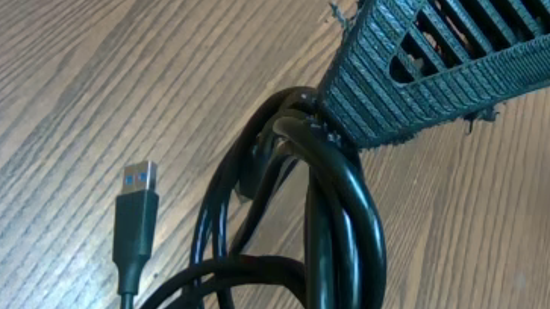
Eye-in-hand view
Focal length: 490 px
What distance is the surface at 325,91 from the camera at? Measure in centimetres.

About 10.6 centimetres

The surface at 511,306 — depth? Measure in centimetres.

About 35.9 centimetres

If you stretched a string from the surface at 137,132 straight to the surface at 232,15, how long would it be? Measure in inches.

About 5.4 inches

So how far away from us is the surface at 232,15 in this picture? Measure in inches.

About 16.6 inches

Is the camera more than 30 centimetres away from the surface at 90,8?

Yes

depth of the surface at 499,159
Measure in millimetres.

About 434 millimetres

